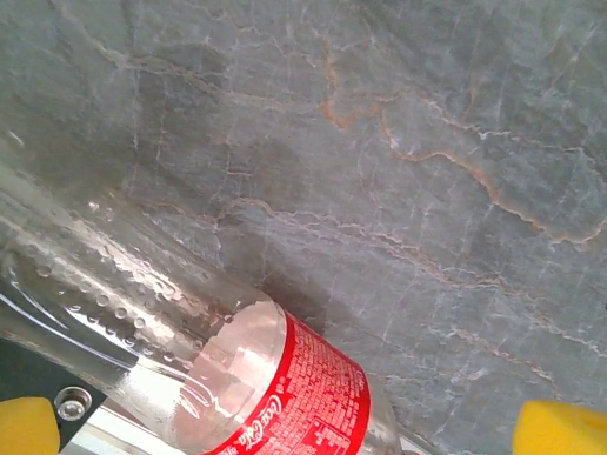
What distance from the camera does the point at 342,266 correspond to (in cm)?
20.2

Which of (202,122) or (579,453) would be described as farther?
(202,122)

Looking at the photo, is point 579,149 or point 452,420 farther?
point 452,420

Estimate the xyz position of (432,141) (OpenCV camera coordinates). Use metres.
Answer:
(0.053, -0.035, 0.195)

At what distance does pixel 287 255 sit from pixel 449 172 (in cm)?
7.7

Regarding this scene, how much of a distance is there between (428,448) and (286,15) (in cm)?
22.0

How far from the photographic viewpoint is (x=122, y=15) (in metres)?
0.156

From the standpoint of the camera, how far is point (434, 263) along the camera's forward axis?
21.2 centimetres

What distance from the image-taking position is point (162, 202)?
176 millimetres

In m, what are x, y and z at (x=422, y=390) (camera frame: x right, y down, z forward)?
(0.060, 0.082, 0.232)

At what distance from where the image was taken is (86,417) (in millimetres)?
185

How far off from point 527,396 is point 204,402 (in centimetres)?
19.0

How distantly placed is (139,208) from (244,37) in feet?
0.242

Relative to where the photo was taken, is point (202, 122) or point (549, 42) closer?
point (202, 122)

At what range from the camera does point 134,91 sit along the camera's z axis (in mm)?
163

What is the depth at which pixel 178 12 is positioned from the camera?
0.159 meters

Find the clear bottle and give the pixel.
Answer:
[119,308]

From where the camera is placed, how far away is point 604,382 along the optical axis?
26.0 centimetres
